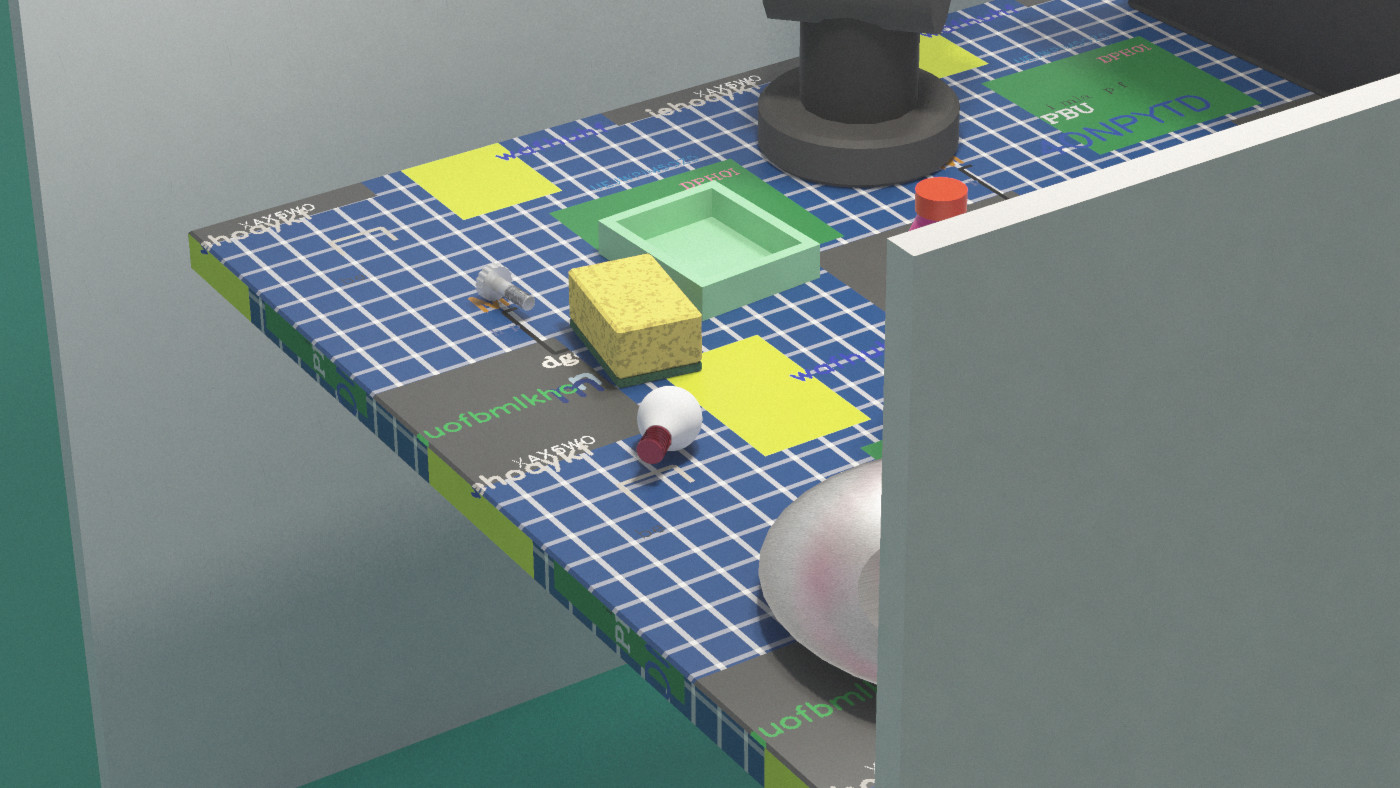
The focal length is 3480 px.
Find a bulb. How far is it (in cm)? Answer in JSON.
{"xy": [667, 422], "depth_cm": 201.0}
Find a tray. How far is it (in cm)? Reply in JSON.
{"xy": [714, 247], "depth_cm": 224.7}
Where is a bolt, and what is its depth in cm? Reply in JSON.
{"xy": [501, 286], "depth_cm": 217.9}
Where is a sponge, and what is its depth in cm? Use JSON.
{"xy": [635, 320], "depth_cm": 208.8}
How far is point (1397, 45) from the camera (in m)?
2.290
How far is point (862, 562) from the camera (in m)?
1.925
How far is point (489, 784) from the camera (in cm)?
285.5
